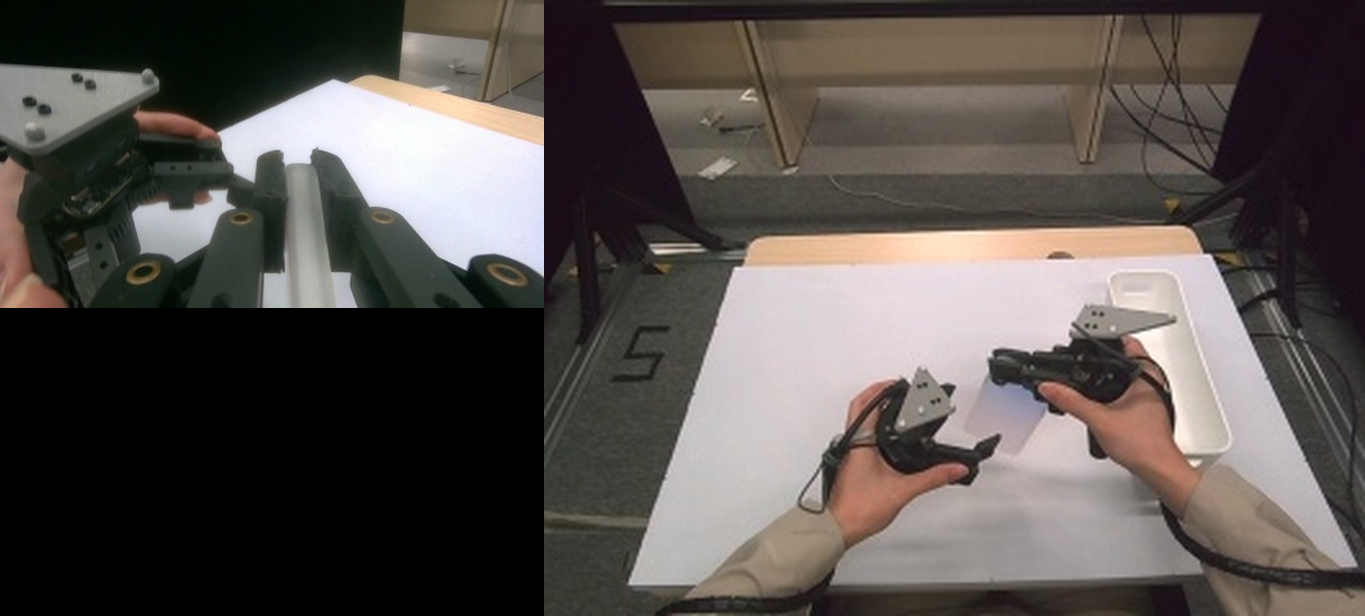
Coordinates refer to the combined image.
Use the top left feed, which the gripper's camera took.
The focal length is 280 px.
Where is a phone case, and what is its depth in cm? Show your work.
Location: (305, 236)
Opposite edges: (285, 239), (325, 234)
Apparent size = sqrt((325 - 285)**2 + (239 - 234)**2) = 40 px
Physical size ~ 1.1 cm
Distance from the camera = focal length * physical size / apparent size = 280 * 1.1 / 40 = 7.7 cm
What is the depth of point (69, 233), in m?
0.133
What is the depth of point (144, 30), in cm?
72.6
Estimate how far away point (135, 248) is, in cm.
14.3
